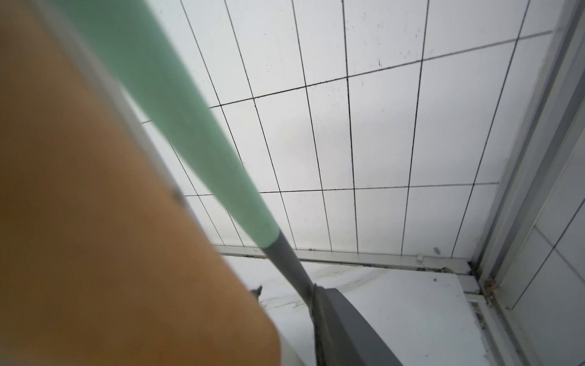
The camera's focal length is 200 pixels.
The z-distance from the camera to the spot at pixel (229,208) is 2.4 inches.
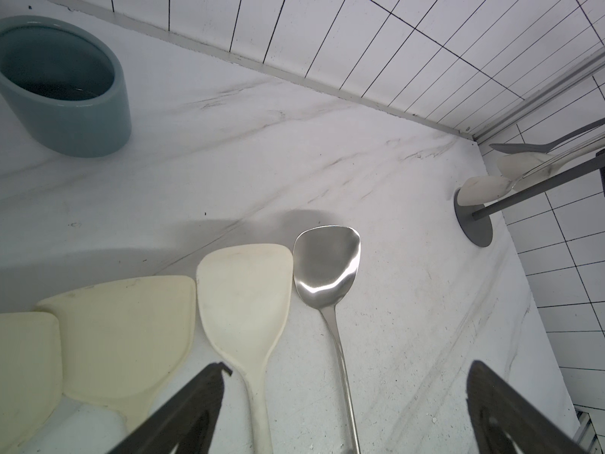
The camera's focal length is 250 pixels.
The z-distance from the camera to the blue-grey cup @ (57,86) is 10.0 inches.
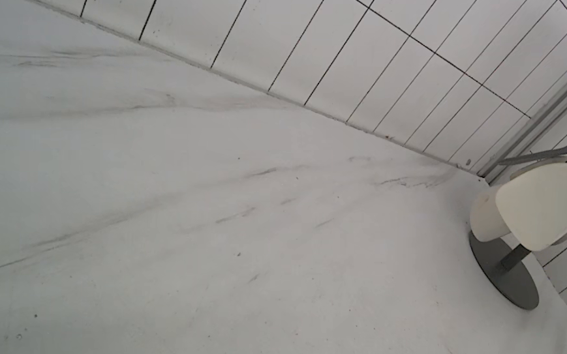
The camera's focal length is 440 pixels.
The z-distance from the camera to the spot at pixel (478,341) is 17.2 inches.
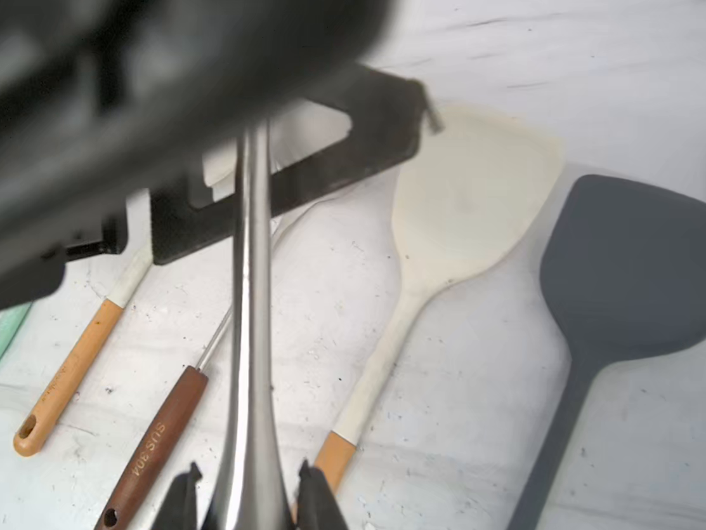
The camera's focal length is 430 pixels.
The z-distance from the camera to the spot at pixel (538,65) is 15.4 inches.
